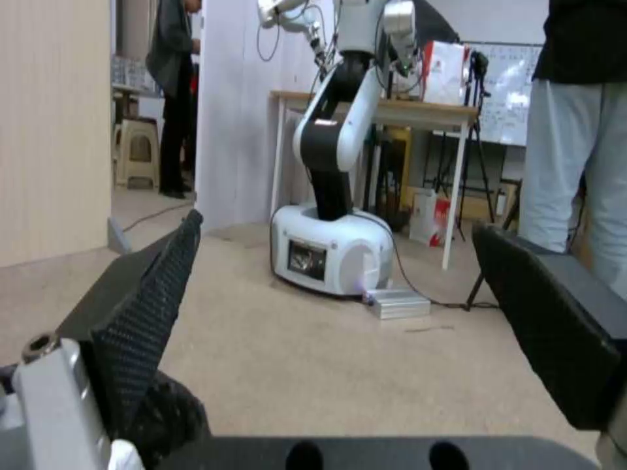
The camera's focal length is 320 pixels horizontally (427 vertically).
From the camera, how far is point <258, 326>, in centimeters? 101.3 centimeters
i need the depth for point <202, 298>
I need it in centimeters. 112.8 centimeters
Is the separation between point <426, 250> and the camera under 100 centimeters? no
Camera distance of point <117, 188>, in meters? 2.644 meters
